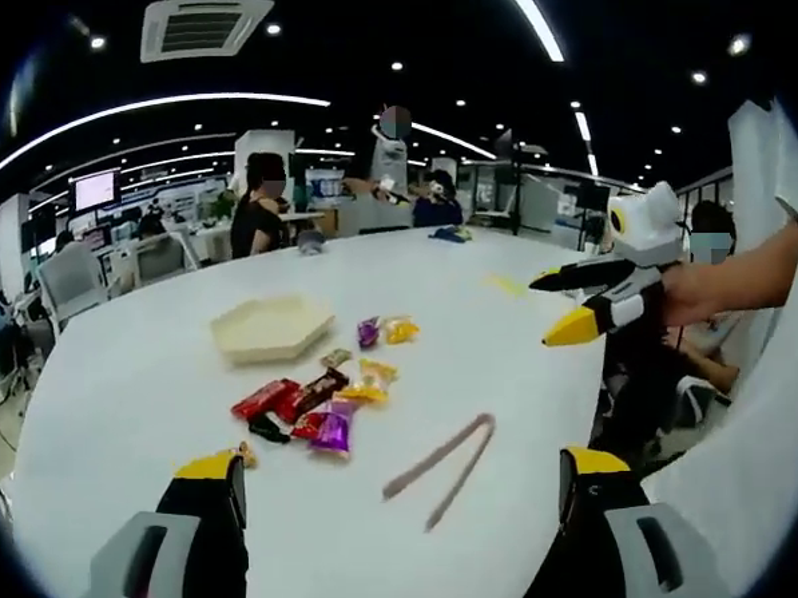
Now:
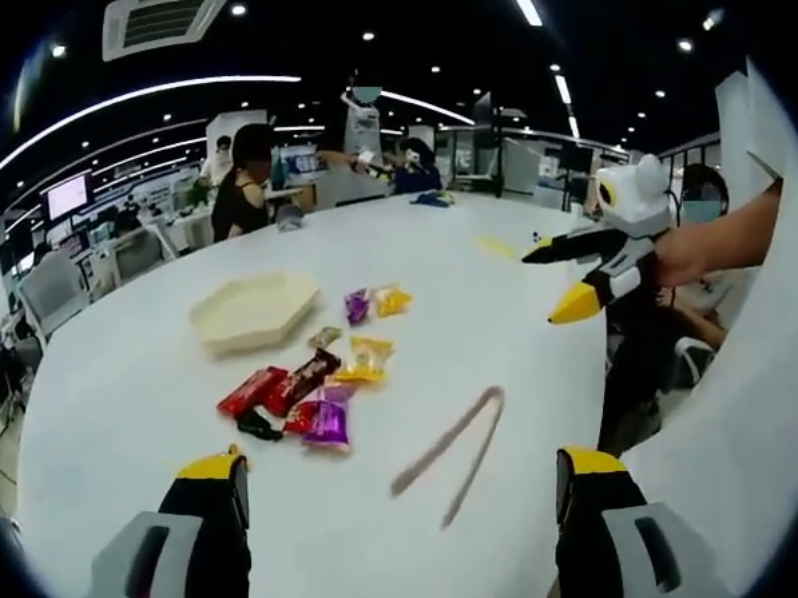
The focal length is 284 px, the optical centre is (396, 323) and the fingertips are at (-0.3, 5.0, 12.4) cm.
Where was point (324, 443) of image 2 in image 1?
[327, 449]
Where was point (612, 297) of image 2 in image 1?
[613, 326]
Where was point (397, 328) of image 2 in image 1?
[403, 357]
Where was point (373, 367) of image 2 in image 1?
[378, 388]
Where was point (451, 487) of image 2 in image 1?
[436, 498]
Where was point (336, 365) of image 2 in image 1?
[344, 383]
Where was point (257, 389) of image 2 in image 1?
[270, 398]
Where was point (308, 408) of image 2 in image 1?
[315, 418]
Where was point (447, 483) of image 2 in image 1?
[433, 494]
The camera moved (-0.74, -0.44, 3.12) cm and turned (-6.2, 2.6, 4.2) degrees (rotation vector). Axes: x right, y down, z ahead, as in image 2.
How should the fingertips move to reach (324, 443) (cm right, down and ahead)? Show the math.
Match in image 1: (327, 449)
Lens distortion: too large to triangulate
Depth ≈ 21.3 cm
Right of the camera ≈ -6.0 cm
Down from the camera ≈ 9.8 cm
Offset = (right, down, depth) − fingertips = (-6.0, 9.8, 21.3) − (-0.3, 5.0, 12.4) = (-5.7, 4.8, 8.9) cm
Is that point where the fingertips would close? no
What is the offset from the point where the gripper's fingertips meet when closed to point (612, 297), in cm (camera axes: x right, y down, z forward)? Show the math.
Match in image 1: (613, 326)
Lens distortion: too large to triangulate
Depth ≈ 19.9 cm
Right of the camera ≈ 19.4 cm
Down from the camera ≈ -2.3 cm
Offset = (right, down, depth) − fingertips = (19.4, -2.3, 19.9) − (-0.3, 5.0, 12.4) = (19.7, -7.3, 7.5) cm
Is that point where the fingertips would close? no
